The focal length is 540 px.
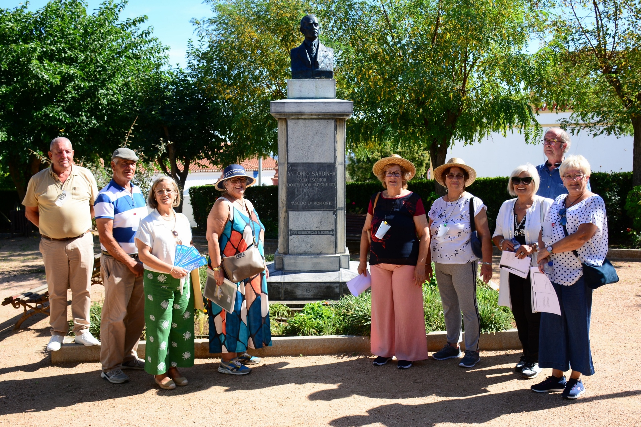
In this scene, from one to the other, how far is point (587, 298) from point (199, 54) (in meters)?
16.0

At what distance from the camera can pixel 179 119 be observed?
55.9 feet

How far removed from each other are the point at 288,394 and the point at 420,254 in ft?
5.35

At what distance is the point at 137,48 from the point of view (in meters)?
19.4

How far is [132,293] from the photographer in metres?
4.77

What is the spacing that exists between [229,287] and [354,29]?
35.1 feet

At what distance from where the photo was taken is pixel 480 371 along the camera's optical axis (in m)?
4.73

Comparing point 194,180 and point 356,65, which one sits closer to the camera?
point 356,65

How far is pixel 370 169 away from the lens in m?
29.5

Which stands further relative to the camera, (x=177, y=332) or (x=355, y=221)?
(x=355, y=221)

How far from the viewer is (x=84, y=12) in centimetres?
1842

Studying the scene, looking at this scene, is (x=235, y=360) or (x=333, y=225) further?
(x=333, y=225)

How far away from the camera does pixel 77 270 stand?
211 inches

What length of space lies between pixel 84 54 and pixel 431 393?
16.9 m

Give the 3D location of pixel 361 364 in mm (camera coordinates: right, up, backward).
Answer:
(380, -1394, -5016)

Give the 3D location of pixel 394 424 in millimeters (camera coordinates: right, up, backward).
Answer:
(512, -1460, -3766)

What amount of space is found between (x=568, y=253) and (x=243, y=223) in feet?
8.45

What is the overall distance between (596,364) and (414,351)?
161 cm

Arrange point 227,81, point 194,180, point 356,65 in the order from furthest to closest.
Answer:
point 194,180 → point 227,81 → point 356,65

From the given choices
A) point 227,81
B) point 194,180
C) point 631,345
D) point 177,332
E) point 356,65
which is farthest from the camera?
point 194,180

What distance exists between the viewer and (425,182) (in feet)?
50.1

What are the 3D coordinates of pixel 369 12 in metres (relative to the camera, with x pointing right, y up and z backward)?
(1.24, 5.10, -13.77)

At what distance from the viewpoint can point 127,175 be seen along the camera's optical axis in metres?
4.75
